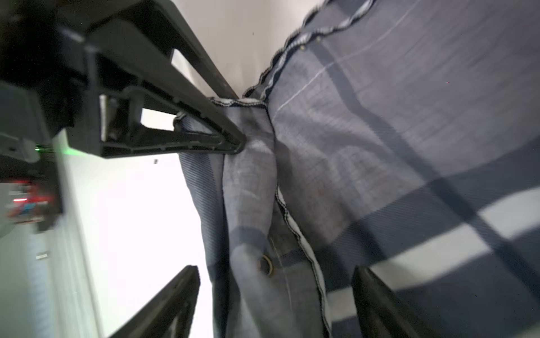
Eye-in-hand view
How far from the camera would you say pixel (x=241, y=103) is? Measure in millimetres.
about 126 millimetres
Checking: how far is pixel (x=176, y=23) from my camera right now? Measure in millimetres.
about 96 millimetres
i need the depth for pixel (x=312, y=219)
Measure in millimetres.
about 119 millimetres
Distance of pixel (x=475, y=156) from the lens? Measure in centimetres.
about 8.9 centimetres
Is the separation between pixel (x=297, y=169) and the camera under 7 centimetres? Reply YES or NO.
NO
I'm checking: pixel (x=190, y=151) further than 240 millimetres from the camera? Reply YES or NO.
NO
